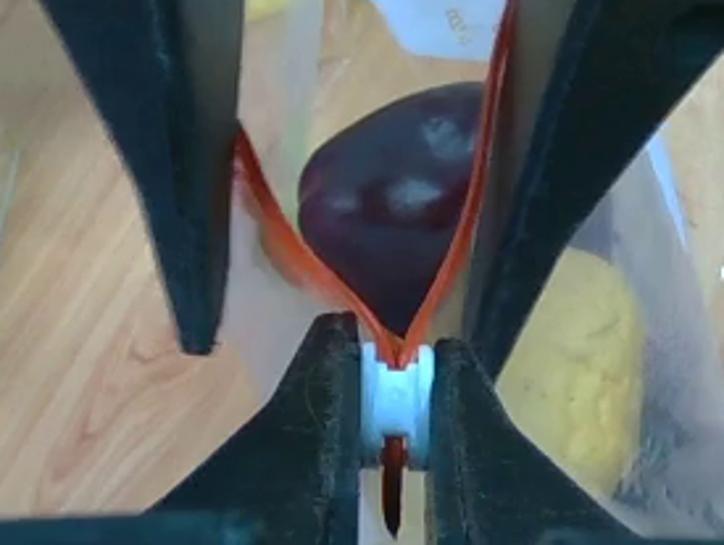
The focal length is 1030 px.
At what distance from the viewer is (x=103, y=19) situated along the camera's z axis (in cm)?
11.2

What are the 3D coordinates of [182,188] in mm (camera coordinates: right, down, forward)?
(-23, -11, 133)

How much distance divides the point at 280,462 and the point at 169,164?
5.0 cm

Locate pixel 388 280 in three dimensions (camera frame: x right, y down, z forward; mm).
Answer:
(7, 2, 251)

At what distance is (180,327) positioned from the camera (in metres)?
0.16

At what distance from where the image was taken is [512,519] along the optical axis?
0.267ft

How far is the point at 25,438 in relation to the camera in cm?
46.4

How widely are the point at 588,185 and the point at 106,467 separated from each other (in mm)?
357

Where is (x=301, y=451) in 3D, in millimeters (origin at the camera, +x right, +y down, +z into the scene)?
(-6, 17, 97)

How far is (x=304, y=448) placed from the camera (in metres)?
0.10

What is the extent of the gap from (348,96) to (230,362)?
15.2 cm

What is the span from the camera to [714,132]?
0.45 m

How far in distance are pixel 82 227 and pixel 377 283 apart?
30.4 cm

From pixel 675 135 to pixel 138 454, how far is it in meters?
0.27

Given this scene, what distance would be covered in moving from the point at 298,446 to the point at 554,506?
1.00 inches

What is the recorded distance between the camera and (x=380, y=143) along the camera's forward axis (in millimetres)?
271

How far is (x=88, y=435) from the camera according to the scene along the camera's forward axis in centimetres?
45.6

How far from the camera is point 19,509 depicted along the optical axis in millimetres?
446
